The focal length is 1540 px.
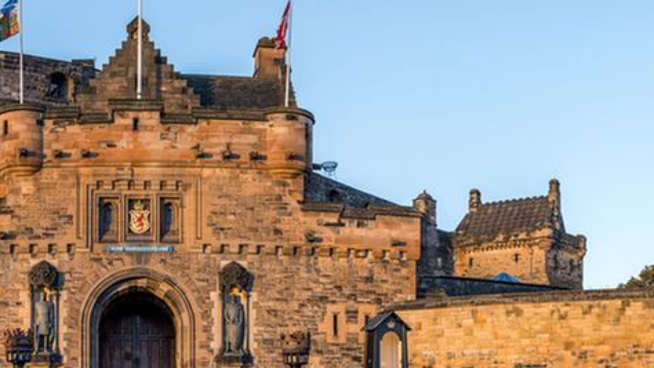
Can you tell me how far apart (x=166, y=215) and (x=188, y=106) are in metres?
6.97

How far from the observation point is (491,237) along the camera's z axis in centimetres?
7852

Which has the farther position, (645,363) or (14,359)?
(645,363)

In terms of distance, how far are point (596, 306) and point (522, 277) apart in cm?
4024

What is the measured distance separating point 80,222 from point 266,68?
16730mm

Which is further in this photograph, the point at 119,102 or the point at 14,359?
the point at 119,102

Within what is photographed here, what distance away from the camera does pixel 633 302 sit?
120 ft

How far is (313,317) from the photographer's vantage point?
39493 mm

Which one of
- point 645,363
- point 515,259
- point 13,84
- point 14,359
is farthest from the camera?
point 515,259

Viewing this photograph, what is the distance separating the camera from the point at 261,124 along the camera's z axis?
130 feet

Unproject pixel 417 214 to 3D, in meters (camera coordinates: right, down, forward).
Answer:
(2.38, 0.80, 40.82)

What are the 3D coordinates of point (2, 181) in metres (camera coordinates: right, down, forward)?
(-8.73, -0.07, 41.07)

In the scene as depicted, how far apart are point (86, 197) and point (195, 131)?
3243 mm

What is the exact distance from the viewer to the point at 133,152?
38915 millimetres

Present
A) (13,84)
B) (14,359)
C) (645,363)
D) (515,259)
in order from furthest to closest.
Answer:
(515,259) → (13,84) → (645,363) → (14,359)

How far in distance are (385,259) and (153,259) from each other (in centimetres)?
611

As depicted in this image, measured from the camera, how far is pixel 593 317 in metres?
36.9

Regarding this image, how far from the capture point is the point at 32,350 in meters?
35.1

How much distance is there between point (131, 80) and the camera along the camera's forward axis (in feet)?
148

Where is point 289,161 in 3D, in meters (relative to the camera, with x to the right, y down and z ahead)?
(-0.97, -0.56, 39.31)

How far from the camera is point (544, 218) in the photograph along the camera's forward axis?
78.0 metres

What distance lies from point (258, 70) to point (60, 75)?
10264mm
